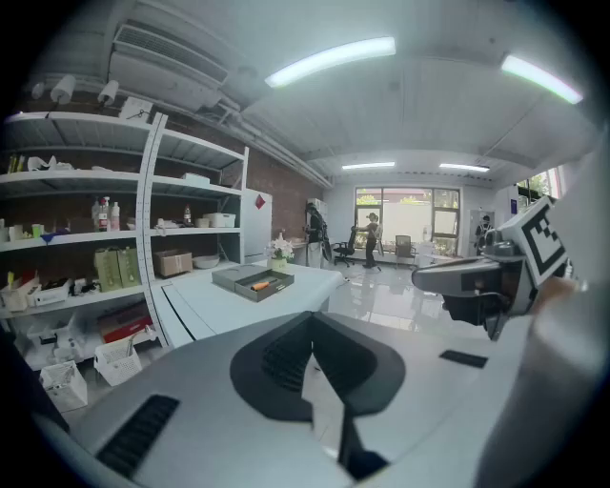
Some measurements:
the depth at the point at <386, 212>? ~171.4 in.
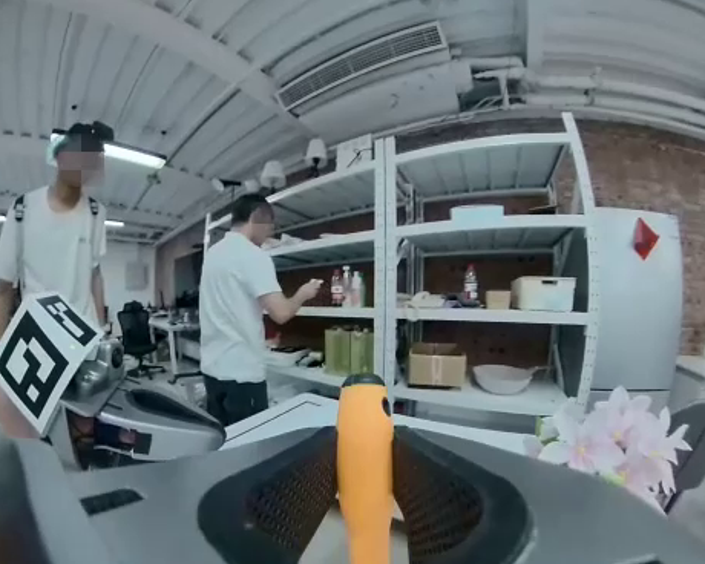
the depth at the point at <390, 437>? ~3.6 in.
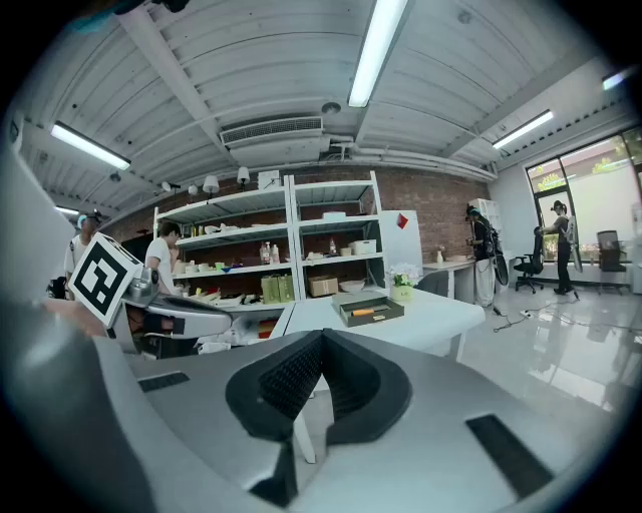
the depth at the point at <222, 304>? ~57.4 in.
